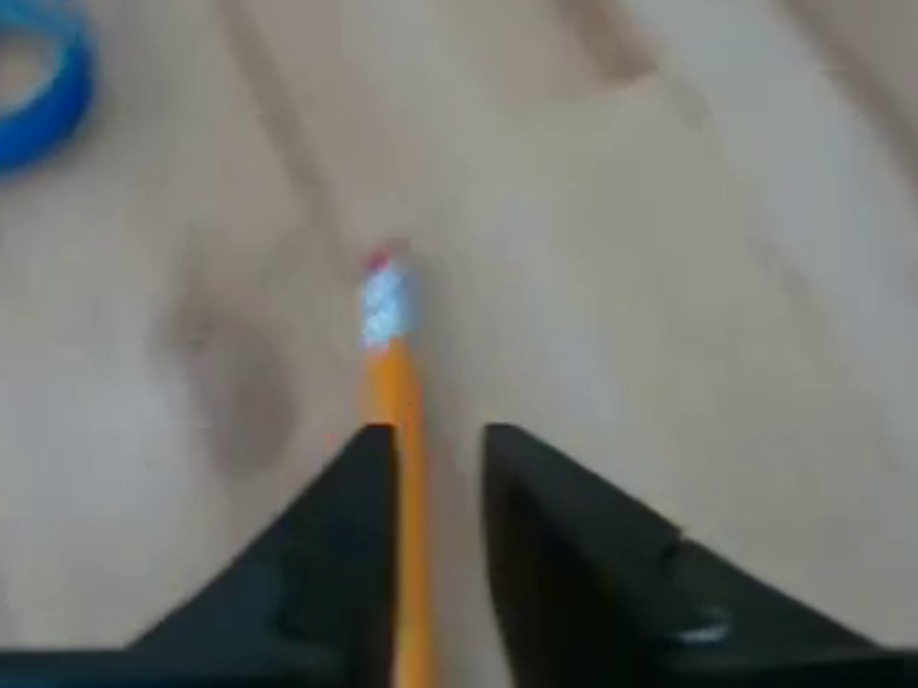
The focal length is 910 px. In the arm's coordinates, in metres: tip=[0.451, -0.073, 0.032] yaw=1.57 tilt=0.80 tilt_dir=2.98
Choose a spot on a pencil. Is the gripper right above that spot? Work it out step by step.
Pencil: pixel (398, 384)
Spot straight below the gripper: (391, 542)
Offset right in the image ≈ 0.001 m
Offset up in the image ≈ 0.027 m
Image right, in the arm's axes = (cos(yaw), sin(yaw)) = (cos(1.57), sin(1.57)) = (0.001, 1.000)
Image up, in the arm's axes = (-sin(yaw), cos(yaw)) = (-1.000, 0.001)
Move = offset right × image right + offset up × image up = 0.001 × (0.001, 1.000) + 0.027 × (-1.000, 0.001) = (-0.027, 0.001) m
Goal = tip + move = (0.451, -0.073) + (-0.027, 0.001) = (0.424, -0.072) m
Distance to move = √((-0.027)² + 0.001²) = 0.027 m
Lined up (within 0.02 m)? 0.027 ≥ 0.02, so no
